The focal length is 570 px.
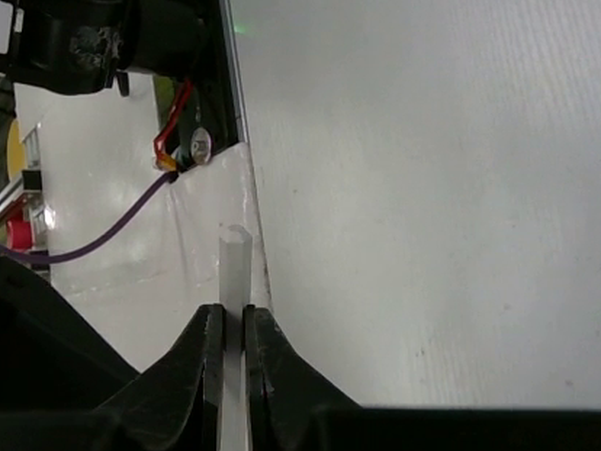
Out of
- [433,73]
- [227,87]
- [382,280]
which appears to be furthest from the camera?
[227,87]

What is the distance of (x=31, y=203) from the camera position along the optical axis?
833 millimetres

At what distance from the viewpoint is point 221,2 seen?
435mm

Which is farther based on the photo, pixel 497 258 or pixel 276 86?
pixel 276 86

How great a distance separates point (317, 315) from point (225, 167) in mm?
141

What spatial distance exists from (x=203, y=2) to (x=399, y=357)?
301 mm

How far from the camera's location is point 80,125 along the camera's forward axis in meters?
0.673

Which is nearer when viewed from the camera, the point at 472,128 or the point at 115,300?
the point at 472,128

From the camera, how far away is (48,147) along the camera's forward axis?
773 mm

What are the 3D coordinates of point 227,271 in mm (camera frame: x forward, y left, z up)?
(141, 18, -12)

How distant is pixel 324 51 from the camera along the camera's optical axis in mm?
355

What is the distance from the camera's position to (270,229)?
400 mm

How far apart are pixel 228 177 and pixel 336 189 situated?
4.46 inches

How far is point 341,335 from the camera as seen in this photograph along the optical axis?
0.349 metres

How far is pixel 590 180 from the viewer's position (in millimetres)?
243

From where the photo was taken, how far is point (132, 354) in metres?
0.573

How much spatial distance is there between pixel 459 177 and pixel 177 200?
0.910 ft

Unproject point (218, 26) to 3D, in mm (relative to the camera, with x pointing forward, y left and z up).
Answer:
(433, 63, 151)

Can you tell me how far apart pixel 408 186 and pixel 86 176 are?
0.475 m

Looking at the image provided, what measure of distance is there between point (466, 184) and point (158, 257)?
0.323 m

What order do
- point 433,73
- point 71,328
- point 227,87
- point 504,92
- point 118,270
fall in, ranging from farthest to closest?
1. point 118,270
2. point 227,87
3. point 433,73
4. point 504,92
5. point 71,328

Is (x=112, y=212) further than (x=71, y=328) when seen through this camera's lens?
Yes

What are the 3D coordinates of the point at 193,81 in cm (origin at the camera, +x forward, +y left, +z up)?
(45.3, 8.5, 11.5)
